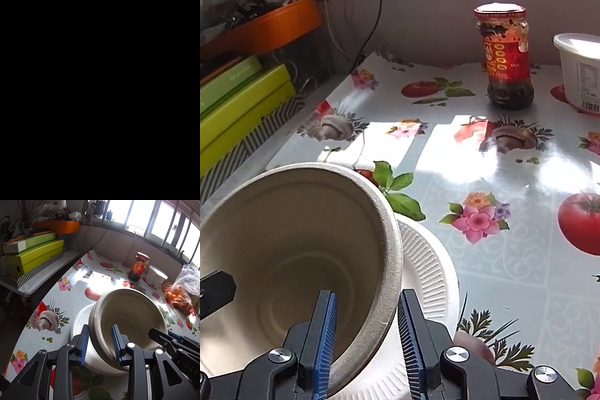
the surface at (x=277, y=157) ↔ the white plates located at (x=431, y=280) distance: 274mm
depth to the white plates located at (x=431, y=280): 189mm
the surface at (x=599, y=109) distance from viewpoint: 313mm
